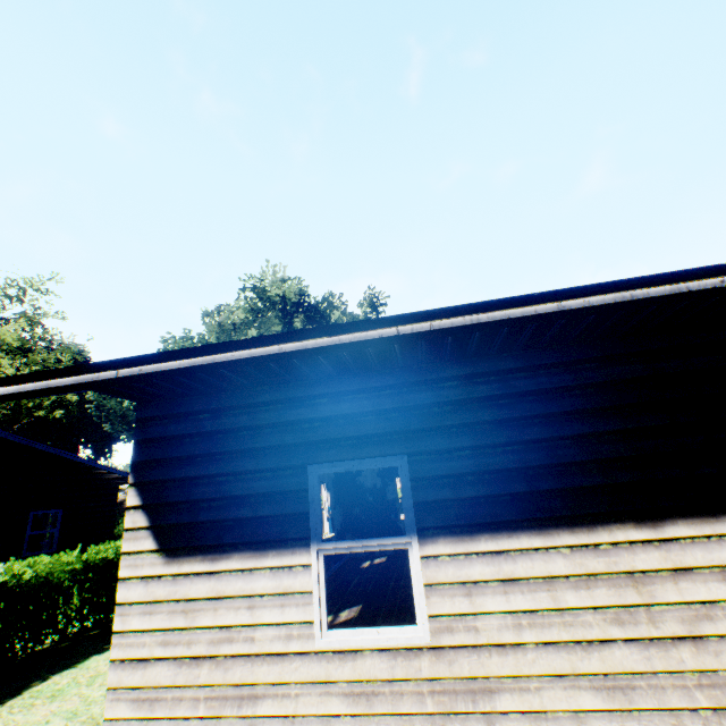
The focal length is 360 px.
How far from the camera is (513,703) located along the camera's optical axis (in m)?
2.95

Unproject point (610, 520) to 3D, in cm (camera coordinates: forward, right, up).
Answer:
(321, 220, -139)

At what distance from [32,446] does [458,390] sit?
17.9 metres

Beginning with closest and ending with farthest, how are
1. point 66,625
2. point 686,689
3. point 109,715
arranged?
point 686,689 → point 109,715 → point 66,625

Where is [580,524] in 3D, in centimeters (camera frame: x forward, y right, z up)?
(324, 194, -144)

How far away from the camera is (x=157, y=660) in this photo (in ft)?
11.4

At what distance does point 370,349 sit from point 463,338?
86 centimetres

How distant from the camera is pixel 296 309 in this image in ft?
131

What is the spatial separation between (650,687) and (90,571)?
1314 cm

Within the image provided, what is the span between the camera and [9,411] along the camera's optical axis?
4281cm

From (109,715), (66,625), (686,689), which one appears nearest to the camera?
(686,689)

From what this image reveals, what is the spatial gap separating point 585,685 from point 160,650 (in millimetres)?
3787

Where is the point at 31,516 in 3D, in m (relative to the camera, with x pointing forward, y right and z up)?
(14.21, -12.99, -6.02)

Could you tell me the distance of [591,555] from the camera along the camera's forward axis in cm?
316

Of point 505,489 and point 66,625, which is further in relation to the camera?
point 66,625

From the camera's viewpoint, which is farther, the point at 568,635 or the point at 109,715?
the point at 109,715

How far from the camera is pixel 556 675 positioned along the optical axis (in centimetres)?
296

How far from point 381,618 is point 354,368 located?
17.6 feet

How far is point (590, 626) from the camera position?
3.01 m

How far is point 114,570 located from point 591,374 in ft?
45.0

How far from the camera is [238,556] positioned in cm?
364

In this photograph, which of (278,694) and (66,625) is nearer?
(278,694)

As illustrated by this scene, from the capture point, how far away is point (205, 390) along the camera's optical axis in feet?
13.6
